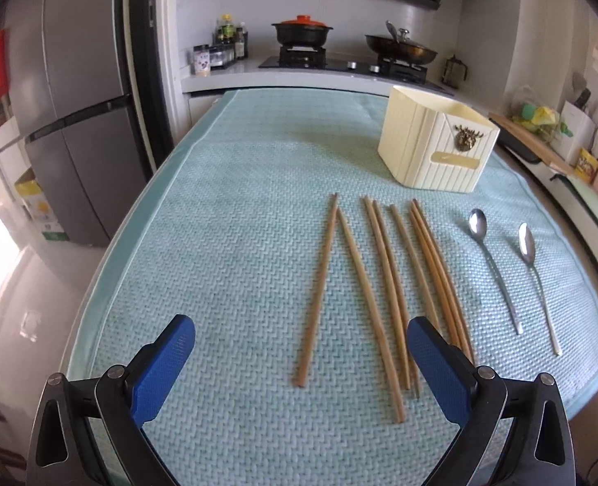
<question>Distance from camera to point 415,337: does it exceed 23 centimetres? Write 1 for yes and 0 for no.</question>
<answer>0</answer>
<question>Point 261,59 vs point 135,145: is the first one nearer the camera? Write 1 for yes and 0 for no.</question>
<answer>0</answer>
<question>Quick check: how far is point 261,59 from point 503,186? I need it in centimetres. No need to be exact. Leave out the unit.</question>
<answer>107</answer>
<question>Find the distance between point 503,186 and the camera. I need it in centimetres. No need to be exact. Leave out the unit.</question>
<answer>39</answer>
<question>Compare the depth of point 277,90 and point 182,425. Which is farther?</question>
<answer>point 277,90</answer>
<question>What's the depth of point 264,395 in this frame? I need it in centimetres. No need to be exact. Leave out the unit.</question>
<answer>16</answer>
